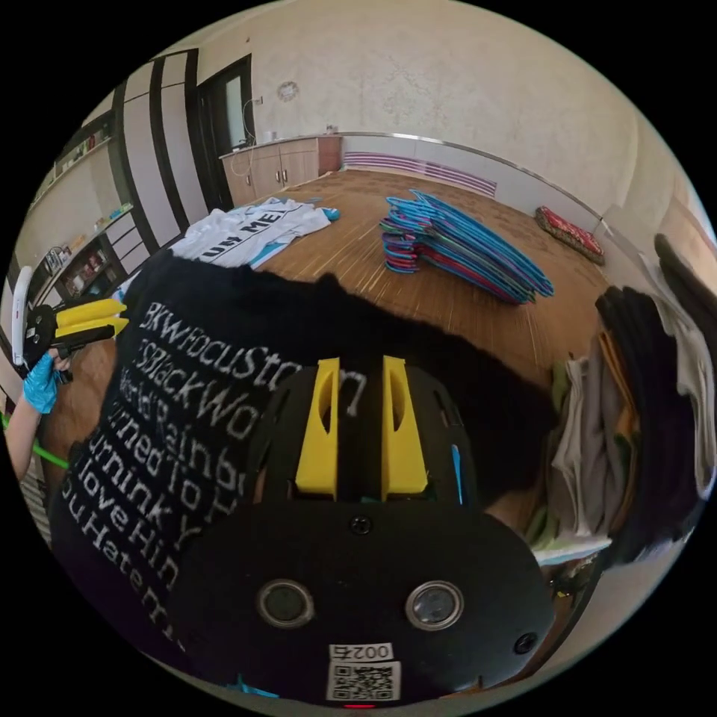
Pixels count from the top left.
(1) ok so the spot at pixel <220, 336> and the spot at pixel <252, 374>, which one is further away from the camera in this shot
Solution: spot at pixel <220, 336>
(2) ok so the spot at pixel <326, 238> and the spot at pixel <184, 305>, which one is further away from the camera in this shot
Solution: spot at pixel <326, 238>
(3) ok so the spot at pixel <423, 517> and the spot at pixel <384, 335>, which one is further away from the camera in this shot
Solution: spot at pixel <384, 335>
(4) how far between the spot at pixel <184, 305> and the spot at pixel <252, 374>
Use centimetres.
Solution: 25.0
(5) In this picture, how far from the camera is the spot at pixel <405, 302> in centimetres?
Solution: 41.8
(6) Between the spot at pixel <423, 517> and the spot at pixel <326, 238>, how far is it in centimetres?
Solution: 68.3
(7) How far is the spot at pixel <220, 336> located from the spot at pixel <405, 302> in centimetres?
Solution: 35.8
